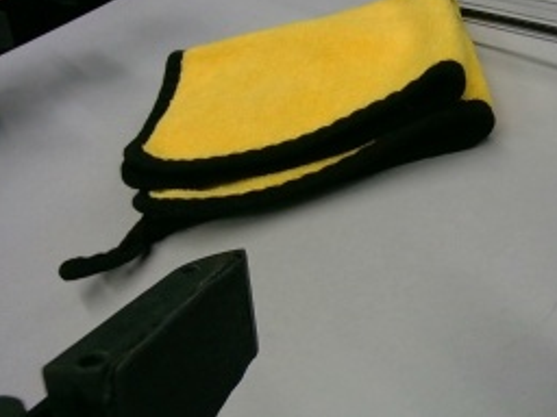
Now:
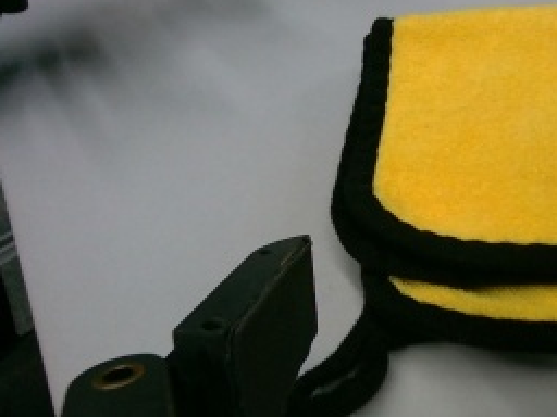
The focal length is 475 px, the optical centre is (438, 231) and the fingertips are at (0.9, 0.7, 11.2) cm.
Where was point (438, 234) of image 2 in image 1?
[175, 160]
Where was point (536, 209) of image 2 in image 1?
[241, 136]
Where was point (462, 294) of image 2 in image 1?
[188, 191]
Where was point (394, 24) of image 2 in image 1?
[185, 53]
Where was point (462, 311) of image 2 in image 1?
[183, 198]
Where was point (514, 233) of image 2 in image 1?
[223, 151]
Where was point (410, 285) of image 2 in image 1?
[158, 192]
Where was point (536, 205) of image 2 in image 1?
[242, 134]
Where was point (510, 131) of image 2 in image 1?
[241, 99]
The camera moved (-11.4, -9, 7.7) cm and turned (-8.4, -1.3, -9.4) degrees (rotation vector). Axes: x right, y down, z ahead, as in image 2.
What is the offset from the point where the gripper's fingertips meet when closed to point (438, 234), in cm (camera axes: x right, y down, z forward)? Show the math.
Match in image 1: (175, 160)
Lens distortion: small
Without the rotation = (175, 160) rotated by (8.4, 1.3, 9.4) degrees = (200, 45)
Disparity in x = 200 − 438 = -238 px
Pixels from centre = 200 − 438 = -238 px
Depth = (focal length × move right − pixels from centre × move ahead) / disparity = (475 × (-11.4) − (-238) × 7.7) / (-238) = (-5415 − (-1832.6)) / (-238) = -3582.4 / (-238) = 15.1 cm
Right of the camera = (x − centre x) × depth / focal length = (438 − 438) × 15.1 / 475 = 0.0 cm
Down from the camera = (y − centre y) × depth / focal length = (234 − 231) × 15.1 / 475 = 0.1 cm
From the fingertips = (right, down, depth) − fingertips = (0.0, 0.1, 15.1) − (0.9, 0.7, 11.2) = (-0.9, -0.6, 3.9) cm
Between the fingers? no
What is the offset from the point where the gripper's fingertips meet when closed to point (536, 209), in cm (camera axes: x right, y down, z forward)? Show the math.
Match in image 1: (241, 136)
Lens distortion: small
Without the rotation = (241, 136) rotated by (8.4, 1.3, 9.4) degrees = (269, 30)
Disparity in x = 269 − 536 = -267 px
Pixels from centre = 269 − 438 = -169 px
Depth = (focal length × move right − pixels from centre × move ahead) / disparity = (475 × (-11.4) − (-169) × 7.7) / (-267) = (-5415 − (-1301.3)) / (-267) = -4113.7 / (-267) = 15.4 cm
Right of the camera = (x − centre x) × depth / focal length = (536 − 438) × 15.4 / 475 = 3.2 cm
Down from the camera = (y − centre y) × depth / focal length = (209 − 231) × 15.4 / 475 = -0.7 cm
From the fingertips = (right, down, depth) − fingertips = (3.2, -0.7, 15.4) − (0.9, 0.7, 11.2) = (2.3, -1.4, 4.2) cm
Between the fingers? no
